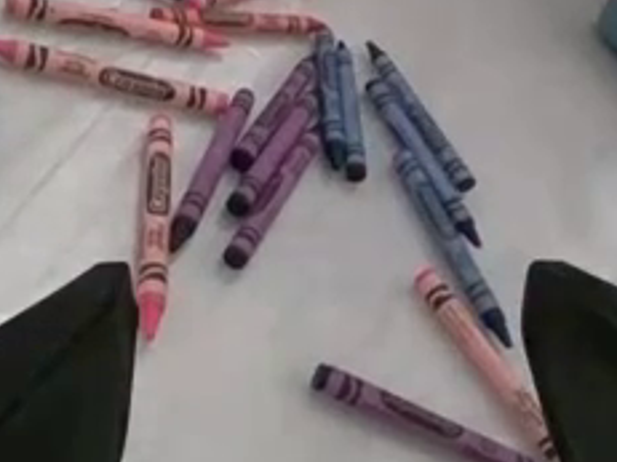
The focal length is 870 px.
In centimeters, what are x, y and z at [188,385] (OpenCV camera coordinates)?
(-3.2, 4.0, 22.6)

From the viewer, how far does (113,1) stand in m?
0.318

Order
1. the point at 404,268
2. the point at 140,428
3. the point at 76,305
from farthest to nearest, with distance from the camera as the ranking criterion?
the point at 404,268, the point at 140,428, the point at 76,305

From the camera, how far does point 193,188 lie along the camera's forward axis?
265mm

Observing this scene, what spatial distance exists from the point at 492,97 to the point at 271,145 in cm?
16.7

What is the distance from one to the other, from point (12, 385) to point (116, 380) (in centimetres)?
2.4

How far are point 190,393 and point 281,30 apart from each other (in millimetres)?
183

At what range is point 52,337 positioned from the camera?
83 mm

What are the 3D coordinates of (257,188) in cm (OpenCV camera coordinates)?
(-1.7, -1.4, 27.7)

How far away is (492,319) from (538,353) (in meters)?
0.196

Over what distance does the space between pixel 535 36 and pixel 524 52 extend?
1.12 inches

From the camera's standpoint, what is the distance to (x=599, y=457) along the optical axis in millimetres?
92

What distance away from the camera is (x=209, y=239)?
265mm

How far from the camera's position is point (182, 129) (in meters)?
0.291

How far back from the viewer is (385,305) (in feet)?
0.937

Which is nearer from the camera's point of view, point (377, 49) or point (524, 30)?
point (377, 49)

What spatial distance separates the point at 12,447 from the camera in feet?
0.222

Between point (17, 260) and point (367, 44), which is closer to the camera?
point (17, 260)

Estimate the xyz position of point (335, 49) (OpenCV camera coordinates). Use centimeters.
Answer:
(1.0, -7.5, 35.4)

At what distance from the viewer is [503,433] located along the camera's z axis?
0.897 feet

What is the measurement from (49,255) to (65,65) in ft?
0.248

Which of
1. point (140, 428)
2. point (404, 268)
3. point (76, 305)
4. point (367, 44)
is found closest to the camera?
point (76, 305)
